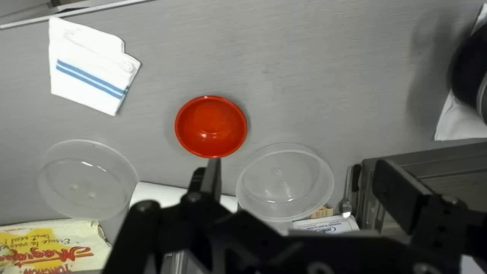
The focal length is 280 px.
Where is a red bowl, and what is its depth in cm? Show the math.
Location: (210, 126)
Edge pixels: (174, 127), (247, 127)
Span in pixels = 247 - 174 = 73 px
Actual span ≈ 16.6 cm
Depth = focal length * actual span / span in pixels = 280 * 16.6 / 73 = 63.7 cm
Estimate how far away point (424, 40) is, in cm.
58.4
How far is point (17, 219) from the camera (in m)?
0.871
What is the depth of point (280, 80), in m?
0.629
